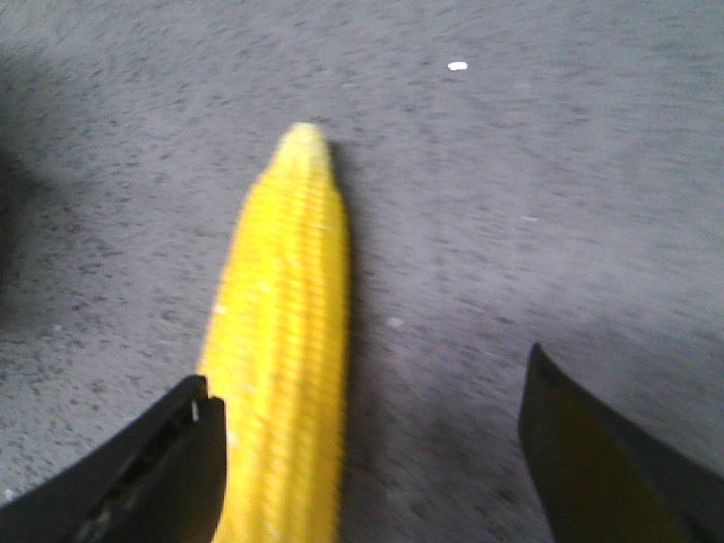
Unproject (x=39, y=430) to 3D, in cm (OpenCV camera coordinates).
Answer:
(-13.0, 7.0, 23.0)

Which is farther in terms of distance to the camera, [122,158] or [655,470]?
[122,158]

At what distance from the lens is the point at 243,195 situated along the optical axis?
0.852 ft

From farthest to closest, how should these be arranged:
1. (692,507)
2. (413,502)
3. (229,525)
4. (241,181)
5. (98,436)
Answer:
(241,181) → (98,436) → (413,502) → (229,525) → (692,507)

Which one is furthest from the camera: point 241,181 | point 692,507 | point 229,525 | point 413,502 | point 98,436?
point 241,181

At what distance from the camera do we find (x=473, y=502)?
0.645 ft

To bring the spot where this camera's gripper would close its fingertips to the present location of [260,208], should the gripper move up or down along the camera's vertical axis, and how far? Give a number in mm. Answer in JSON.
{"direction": "up", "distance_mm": 51}

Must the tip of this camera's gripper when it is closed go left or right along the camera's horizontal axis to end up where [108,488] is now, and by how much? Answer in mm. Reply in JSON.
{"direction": "left", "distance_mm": 36}

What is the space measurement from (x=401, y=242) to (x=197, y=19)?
17.9cm

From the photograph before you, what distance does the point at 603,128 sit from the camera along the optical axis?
24.7cm

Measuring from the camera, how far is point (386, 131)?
0.862ft

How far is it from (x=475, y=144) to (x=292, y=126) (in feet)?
0.290

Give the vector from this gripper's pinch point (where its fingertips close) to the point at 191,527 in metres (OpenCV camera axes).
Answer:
(-0.032, 0.015, -0.018)

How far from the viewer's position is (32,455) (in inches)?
8.88

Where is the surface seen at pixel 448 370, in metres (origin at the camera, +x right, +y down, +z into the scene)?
(0.035, 0.043, 0.216)

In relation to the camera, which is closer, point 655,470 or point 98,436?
point 655,470

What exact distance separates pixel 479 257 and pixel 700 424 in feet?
0.320

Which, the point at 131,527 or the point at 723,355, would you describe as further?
the point at 723,355

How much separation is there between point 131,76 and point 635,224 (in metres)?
0.258

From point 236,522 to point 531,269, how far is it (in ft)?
0.468

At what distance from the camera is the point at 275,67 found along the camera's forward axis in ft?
0.947

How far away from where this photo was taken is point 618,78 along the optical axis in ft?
0.841

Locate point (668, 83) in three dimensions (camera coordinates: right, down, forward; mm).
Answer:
(139, -79, 252)

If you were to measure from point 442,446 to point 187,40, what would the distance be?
246 mm

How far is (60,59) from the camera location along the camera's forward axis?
313 mm

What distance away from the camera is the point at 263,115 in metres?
0.277

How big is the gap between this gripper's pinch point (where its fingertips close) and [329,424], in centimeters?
7.3
